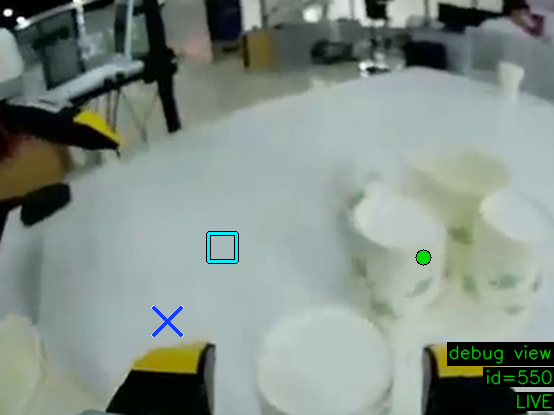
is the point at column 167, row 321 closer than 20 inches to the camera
yes
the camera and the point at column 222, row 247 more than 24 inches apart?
no
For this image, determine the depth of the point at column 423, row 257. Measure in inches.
5.9
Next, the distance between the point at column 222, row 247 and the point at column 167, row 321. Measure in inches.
3.6
